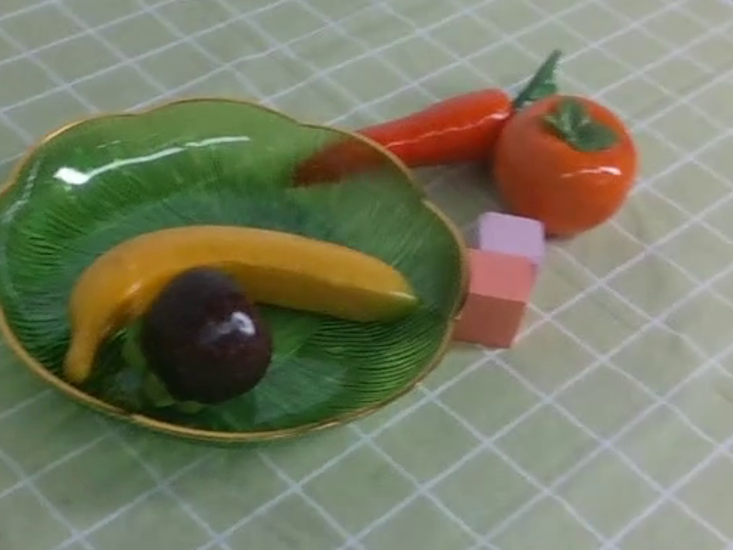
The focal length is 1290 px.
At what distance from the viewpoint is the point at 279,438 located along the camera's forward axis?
589 millimetres

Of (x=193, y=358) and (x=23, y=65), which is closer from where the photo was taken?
(x=193, y=358)

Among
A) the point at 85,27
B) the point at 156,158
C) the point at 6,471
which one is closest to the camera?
the point at 6,471

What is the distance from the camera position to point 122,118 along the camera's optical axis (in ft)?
2.353

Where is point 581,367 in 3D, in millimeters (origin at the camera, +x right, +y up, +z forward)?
(117, -51, 709)

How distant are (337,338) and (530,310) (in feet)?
0.408

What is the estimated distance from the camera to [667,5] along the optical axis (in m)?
1.032

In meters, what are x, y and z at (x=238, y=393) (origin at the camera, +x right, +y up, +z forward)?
(-0.060, -0.056, 0.605)

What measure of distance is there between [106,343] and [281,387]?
9.1 centimetres

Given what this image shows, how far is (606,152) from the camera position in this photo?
741 millimetres

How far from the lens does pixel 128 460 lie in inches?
23.49

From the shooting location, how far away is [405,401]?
664 mm

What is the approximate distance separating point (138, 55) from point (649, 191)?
1.113 feet

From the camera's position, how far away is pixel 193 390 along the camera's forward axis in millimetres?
589

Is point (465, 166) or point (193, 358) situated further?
point (465, 166)

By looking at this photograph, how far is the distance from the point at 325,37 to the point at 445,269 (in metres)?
0.286

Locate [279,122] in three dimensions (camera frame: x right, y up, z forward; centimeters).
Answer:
(-4.9, 8.6, 73.7)

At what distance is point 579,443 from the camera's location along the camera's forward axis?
667 mm

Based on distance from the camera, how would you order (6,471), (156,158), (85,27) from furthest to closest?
(85,27)
(156,158)
(6,471)

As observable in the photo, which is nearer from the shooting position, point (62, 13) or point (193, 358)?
point (193, 358)

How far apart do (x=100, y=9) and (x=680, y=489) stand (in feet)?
1.621

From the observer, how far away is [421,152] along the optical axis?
778 millimetres

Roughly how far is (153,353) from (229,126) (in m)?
0.192
